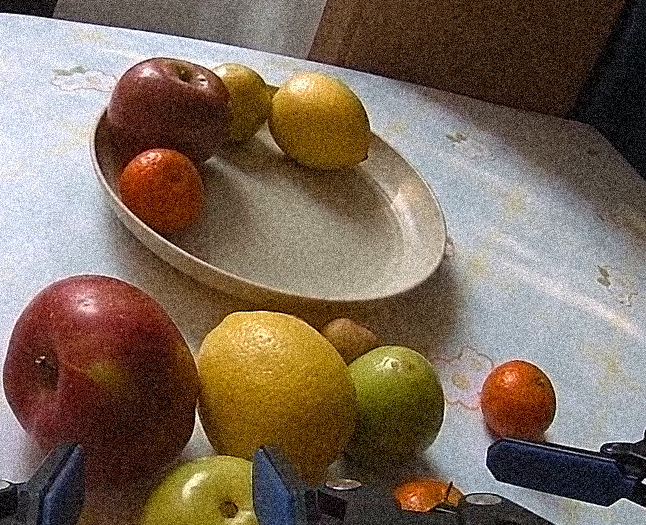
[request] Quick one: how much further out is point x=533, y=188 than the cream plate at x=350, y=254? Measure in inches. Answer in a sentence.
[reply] Point x=533, y=188 is farther from the camera than the cream plate at x=350, y=254 by 6.5 inches.
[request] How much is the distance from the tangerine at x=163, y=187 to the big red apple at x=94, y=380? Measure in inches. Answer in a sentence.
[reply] The vector from the tangerine at x=163, y=187 to the big red apple at x=94, y=380 has a length of 5.2 inches.
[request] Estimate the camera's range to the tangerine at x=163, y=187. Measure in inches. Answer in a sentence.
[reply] In camera coordinates, the tangerine at x=163, y=187 has a depth of 11.2 inches.
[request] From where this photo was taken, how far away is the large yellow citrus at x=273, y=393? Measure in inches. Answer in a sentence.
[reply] Relative to the camera, the large yellow citrus at x=273, y=393 sits at a depth of 7.9 inches.
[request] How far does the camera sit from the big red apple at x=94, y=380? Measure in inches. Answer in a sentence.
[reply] Looking through the camera, the big red apple at x=94, y=380 is about 6.8 inches away.
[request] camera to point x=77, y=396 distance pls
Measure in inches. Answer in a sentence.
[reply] In camera coordinates, point x=77, y=396 has a depth of 6.7 inches.
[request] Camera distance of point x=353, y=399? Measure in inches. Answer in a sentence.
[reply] Looking through the camera, point x=353, y=399 is about 8.7 inches away.
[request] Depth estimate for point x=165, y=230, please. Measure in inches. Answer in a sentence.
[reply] Point x=165, y=230 lies at roughly 11.5 inches from the camera.
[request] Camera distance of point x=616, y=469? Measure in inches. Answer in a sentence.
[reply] Point x=616, y=469 has a depth from the camera of 8.2 inches.
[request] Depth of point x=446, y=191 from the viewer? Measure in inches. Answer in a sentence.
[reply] From where the picture was taken, point x=446, y=191 is about 17.6 inches away.
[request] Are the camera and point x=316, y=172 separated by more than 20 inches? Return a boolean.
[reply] False
